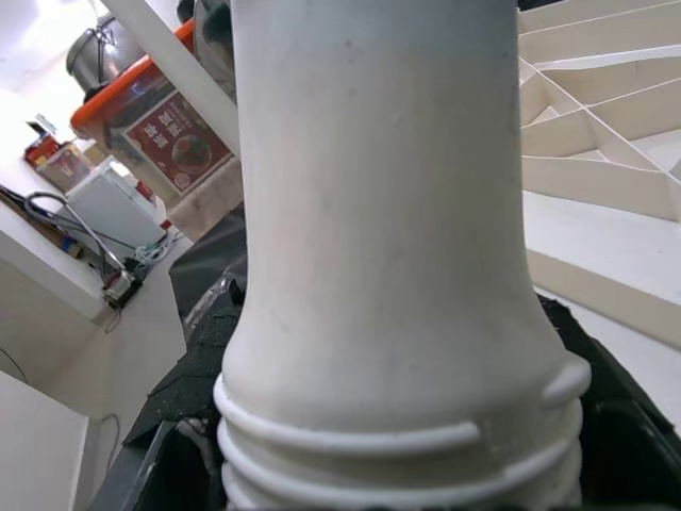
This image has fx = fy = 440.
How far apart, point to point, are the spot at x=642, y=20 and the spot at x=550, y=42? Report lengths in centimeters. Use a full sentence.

The distance of the spot at x=642, y=20 from the spot at x=550, y=42 is about 9.1 centimeters.

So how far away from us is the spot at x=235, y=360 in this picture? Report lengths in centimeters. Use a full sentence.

Along the camera's viewing axis, the spot at x=235, y=360 is 6.5 centimeters out.

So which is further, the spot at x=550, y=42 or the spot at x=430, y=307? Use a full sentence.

Of the spot at x=550, y=42 and the spot at x=430, y=307, the one with the larger depth is the spot at x=550, y=42.

